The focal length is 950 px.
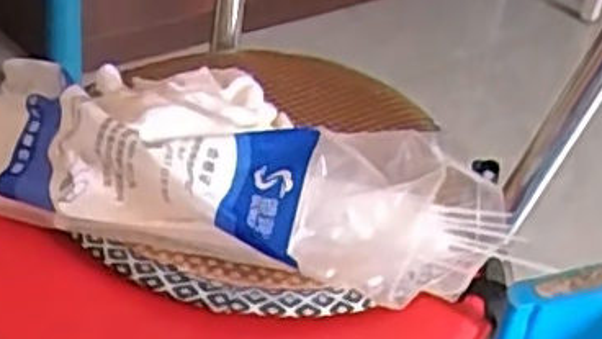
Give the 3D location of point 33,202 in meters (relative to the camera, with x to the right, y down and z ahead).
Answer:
(-0.159, 0.019, 0.552)

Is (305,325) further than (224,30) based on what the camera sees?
No

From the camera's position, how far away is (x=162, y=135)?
531 mm

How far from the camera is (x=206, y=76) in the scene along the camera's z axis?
60.3cm

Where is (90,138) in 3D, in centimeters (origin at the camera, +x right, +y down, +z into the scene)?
(-11.8, -1.8, 52.6)

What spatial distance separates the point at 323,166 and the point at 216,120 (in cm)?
6.9

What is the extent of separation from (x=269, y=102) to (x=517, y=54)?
1.569 metres

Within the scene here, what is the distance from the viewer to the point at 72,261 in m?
0.559

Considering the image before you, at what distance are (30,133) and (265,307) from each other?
17.3cm

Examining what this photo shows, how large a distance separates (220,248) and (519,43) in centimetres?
168.3

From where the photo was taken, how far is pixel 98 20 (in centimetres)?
159.7

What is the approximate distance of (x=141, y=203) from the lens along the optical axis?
0.540 meters

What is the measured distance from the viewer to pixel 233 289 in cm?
54.0

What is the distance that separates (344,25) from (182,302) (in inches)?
56.80

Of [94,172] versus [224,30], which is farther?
[224,30]

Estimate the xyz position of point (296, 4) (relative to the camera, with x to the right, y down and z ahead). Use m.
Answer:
(-0.009, -0.328, 1.888)

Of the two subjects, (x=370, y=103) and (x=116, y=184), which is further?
(x=370, y=103)

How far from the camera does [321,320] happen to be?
1.786 feet

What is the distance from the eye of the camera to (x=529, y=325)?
0.248 meters

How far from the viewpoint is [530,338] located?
250mm

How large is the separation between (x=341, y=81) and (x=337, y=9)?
123.6 cm
